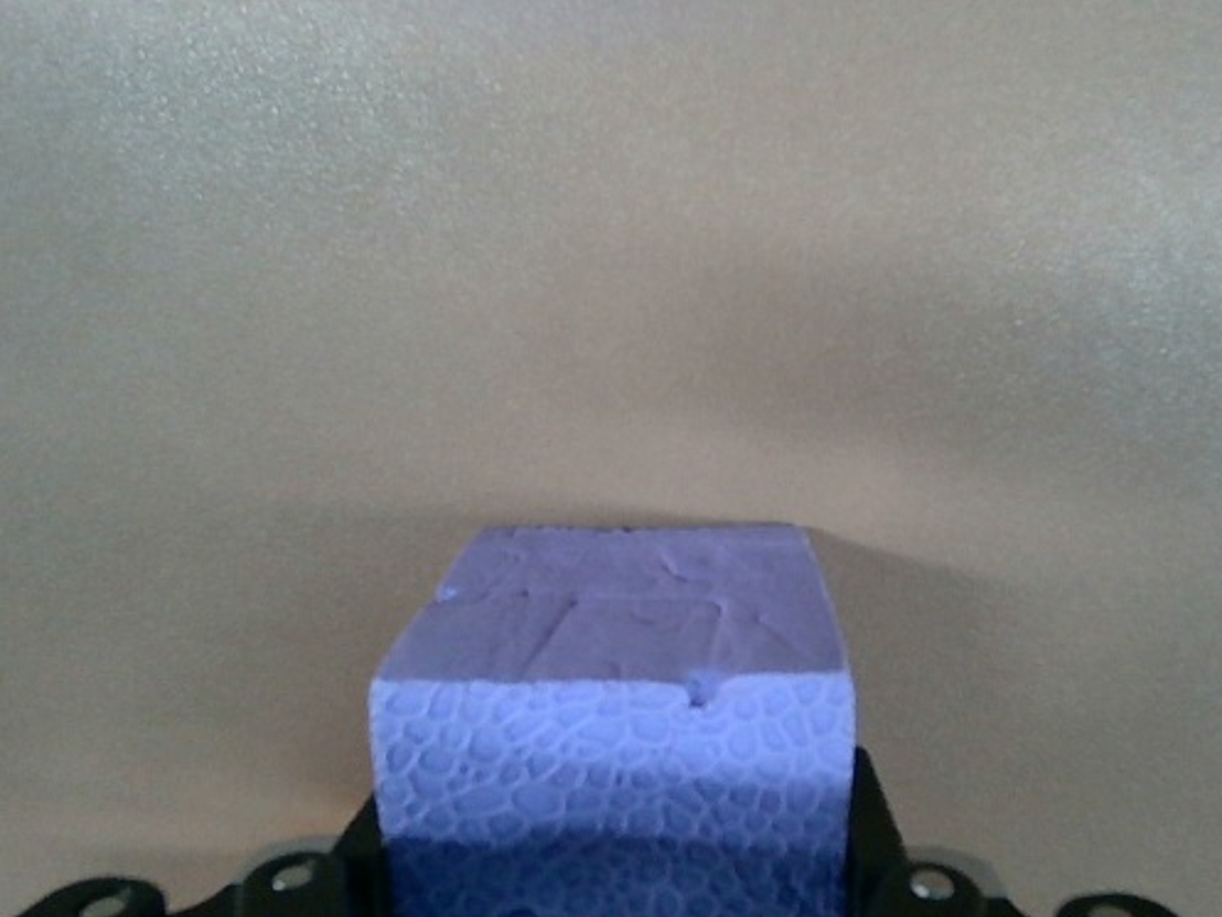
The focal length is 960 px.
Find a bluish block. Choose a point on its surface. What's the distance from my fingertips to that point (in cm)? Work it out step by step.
Where the fingertips would meet: pixel (636, 818), depth ≈ 16.4 cm
Bluish block: pixel (615, 706), depth ≈ 11.6 cm
Forward = object depth - fingertip depth = 11.6 - 16.4 = -4.8 cm
Right of the fingertips ≈ 0.1 cm
Down from the fingertips ≈ -3.2 cm
Distance = √(forward² + right² + down²) = √((-4.8)² + 0.1² + (-3.2)²) = 5.8 cm
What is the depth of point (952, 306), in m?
0.160
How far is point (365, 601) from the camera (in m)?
0.175
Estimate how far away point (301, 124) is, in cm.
15.6
